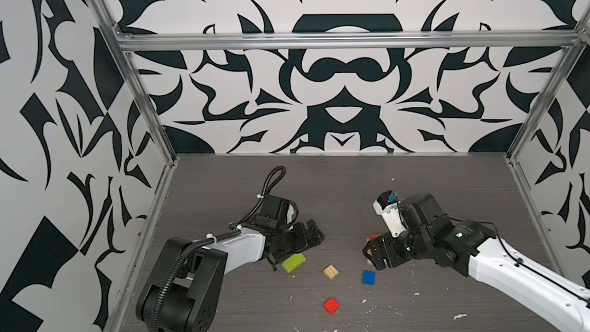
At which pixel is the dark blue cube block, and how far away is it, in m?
(370, 278), 0.949 m
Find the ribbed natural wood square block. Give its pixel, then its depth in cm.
(330, 271), 94.9 cm
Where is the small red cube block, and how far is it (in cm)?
(331, 305), 89.6 cm
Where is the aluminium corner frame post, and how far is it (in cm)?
(158, 125), 116.7 cm
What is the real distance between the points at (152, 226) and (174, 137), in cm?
31.3
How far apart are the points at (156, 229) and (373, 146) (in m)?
0.75
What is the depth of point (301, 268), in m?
0.96
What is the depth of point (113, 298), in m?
0.96
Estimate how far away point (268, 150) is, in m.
1.27
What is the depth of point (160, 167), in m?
1.27
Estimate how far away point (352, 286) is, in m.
0.93
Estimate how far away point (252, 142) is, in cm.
124.5
